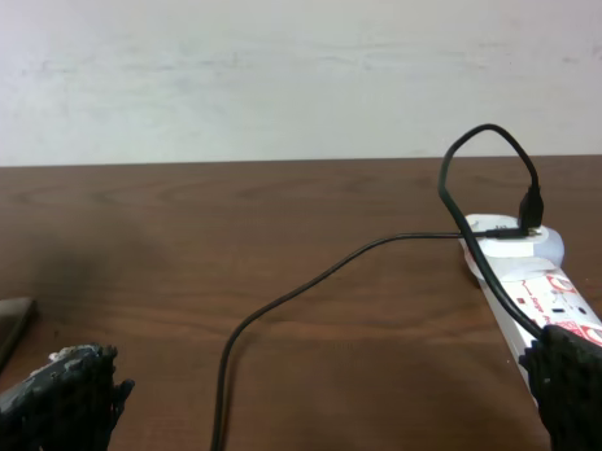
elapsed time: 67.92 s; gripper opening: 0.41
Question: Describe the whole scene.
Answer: A brown wood-look table stands against a plain, pale wall. On the right, black cables run to a white device resting at the end of a long white item with red markings, and one cable curves across the table. Dark gripper fingers show at the lower left and lower right, and part of a dark object is visible at the left edge.

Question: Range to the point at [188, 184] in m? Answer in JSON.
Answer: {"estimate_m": 0.555}

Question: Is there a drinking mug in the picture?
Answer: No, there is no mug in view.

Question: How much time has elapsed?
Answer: The elapsed time is 67.92 s.

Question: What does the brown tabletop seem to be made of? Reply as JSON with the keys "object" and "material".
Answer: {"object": "tabletop", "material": "wood or a wood-look surface"}

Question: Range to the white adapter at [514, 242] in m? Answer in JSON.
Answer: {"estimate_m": 0.332}

